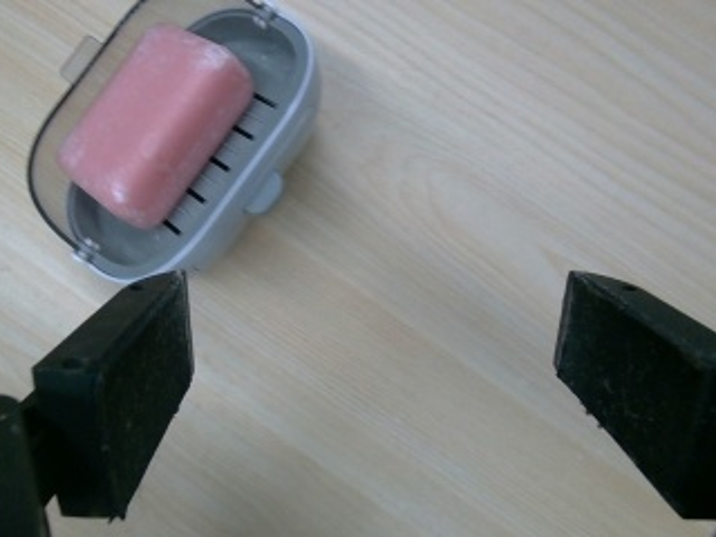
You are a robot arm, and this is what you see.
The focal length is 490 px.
Prompt: Work out how far point (27, 117) is from the camera's viewpoint.
Response: Roughly 24.0 cm.

Prompt: Is point (692, 504) or the grey oval plastic soap dish located at (291, 124) the nearer one?
Response: Point (692, 504).

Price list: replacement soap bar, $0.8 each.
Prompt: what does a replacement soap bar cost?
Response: $0.8 each

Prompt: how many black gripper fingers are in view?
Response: two

Prompt: In this photo, does point (547, 95) lie less than 12 cm from the point the shot was taken from? Yes or no?
Response: No.

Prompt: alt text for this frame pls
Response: A bar of soap sits in a grey soap dish on a light wood-grain surface.

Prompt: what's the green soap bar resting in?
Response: the soap is pink, not green; it's in a soap dish

Prompt: Between the grey oval plastic soap dish located at (291, 124) and point (86, 294), how far is it?
Response: Roughly 13.5 cm.

